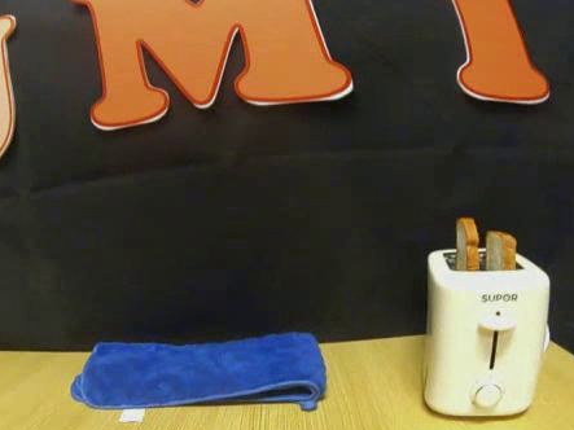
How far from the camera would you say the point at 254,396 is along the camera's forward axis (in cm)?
44.9

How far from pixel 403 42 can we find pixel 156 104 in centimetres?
36.2

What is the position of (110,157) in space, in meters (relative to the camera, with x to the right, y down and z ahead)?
(-0.249, -0.103, 0.559)

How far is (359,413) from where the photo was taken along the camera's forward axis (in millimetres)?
404

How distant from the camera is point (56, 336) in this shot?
2.004 ft

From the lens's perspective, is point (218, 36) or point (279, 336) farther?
point (279, 336)

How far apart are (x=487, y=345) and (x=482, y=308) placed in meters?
0.041

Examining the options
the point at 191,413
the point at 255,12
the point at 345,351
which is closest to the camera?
the point at 191,413

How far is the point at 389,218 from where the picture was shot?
561 mm

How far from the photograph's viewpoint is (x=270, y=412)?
42.2 cm

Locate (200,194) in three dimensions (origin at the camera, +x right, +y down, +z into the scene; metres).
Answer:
(-0.119, -0.033, 0.566)

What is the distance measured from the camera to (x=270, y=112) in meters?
0.542

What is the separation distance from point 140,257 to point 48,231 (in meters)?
0.167

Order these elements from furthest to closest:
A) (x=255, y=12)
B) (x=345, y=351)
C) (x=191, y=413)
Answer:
(x=345, y=351) → (x=255, y=12) → (x=191, y=413)

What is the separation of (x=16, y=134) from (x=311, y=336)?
1.949ft

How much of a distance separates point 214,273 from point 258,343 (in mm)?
133

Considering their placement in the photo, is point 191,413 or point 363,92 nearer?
point 191,413

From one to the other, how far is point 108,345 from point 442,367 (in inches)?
18.85

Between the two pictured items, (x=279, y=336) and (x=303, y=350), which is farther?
(x=279, y=336)

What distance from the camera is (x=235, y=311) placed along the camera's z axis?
595 millimetres

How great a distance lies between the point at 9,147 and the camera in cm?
55.8

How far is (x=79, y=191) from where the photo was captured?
568mm

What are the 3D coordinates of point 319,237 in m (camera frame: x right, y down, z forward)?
(0.045, 0.034, 0.571)
